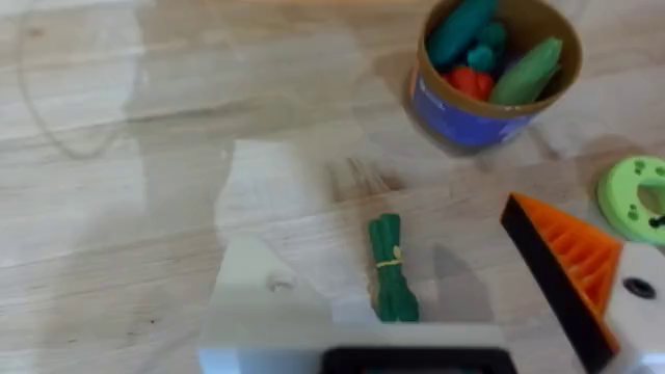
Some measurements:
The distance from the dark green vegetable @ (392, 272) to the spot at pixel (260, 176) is 16.0 centimeters.
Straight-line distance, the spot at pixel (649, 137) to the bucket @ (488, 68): 20.2 centimeters.
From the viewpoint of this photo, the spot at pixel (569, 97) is 42.2 centimeters away.
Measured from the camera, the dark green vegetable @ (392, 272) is 32.6 centimeters away.
